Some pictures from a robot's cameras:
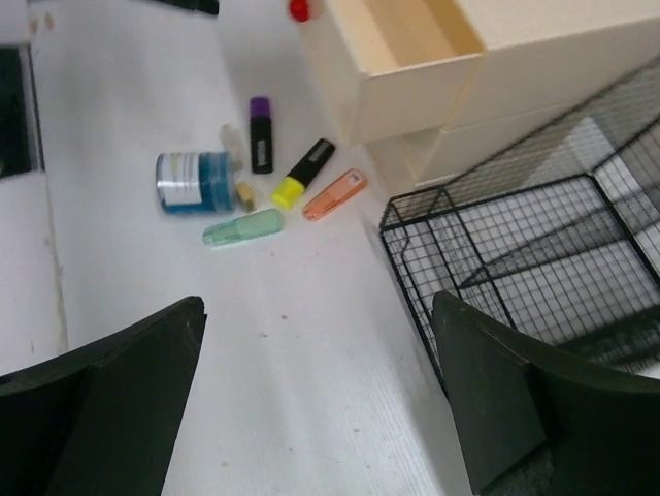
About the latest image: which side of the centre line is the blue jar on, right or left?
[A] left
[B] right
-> [A]
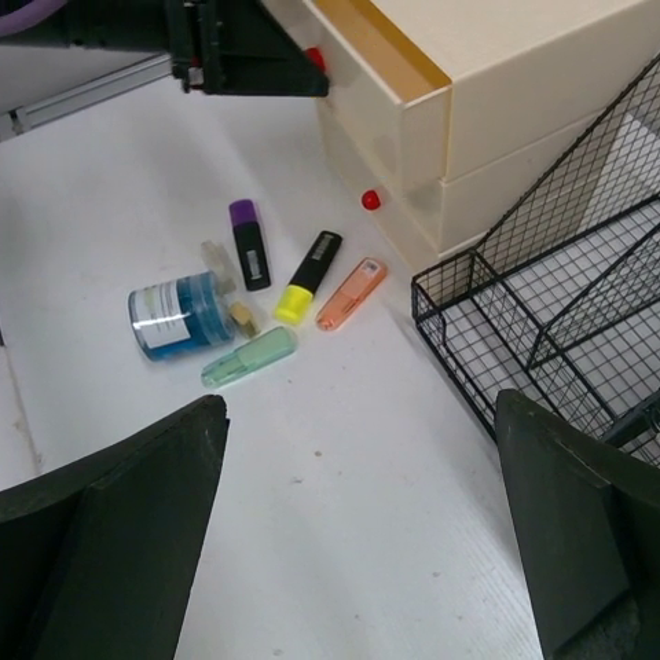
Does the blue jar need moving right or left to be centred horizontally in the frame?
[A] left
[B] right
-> [B]
